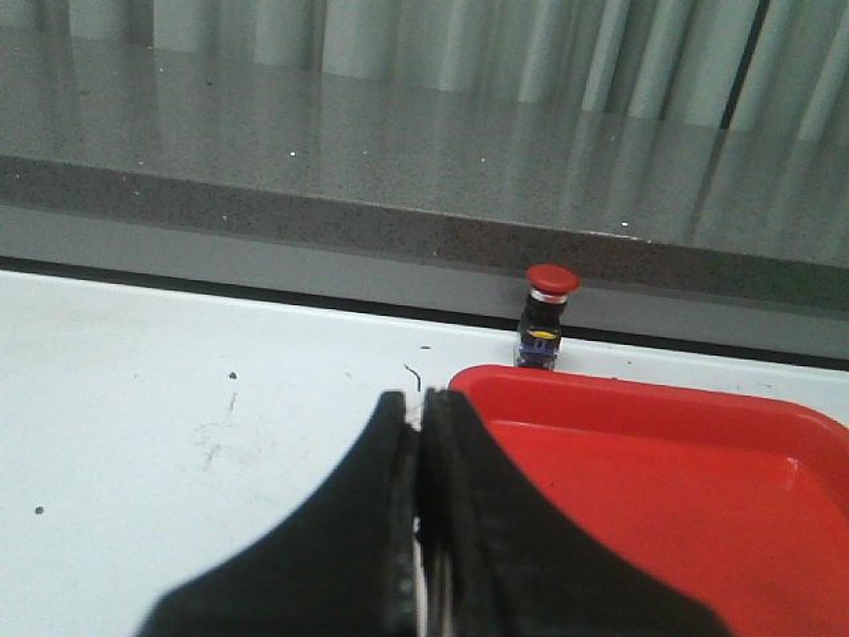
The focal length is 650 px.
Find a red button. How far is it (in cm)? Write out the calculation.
Pixel: (552, 279)
Endpoints: (528, 279), (577, 279)
Size in the image = 577 - 528 = 49 px
Physical size ≈ 3.7 cm
Distance = focal length × physical size / size in the image = 650 × 3.7 / 49 = 49.1 cm
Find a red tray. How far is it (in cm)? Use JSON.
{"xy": [718, 491], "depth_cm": 39.5}
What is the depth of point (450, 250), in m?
0.524
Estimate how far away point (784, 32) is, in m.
1.045
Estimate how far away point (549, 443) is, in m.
0.416
